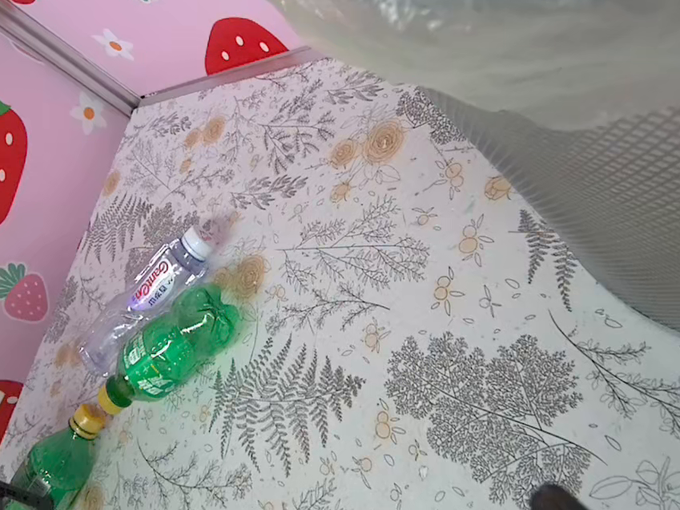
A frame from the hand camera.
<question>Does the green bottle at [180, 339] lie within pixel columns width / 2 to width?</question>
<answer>no</answer>
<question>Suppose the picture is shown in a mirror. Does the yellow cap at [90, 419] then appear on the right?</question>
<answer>yes</answer>
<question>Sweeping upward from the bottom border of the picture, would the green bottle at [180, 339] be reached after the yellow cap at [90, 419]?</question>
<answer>yes</answer>
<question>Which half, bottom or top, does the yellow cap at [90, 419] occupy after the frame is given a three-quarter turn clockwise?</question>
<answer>bottom</answer>
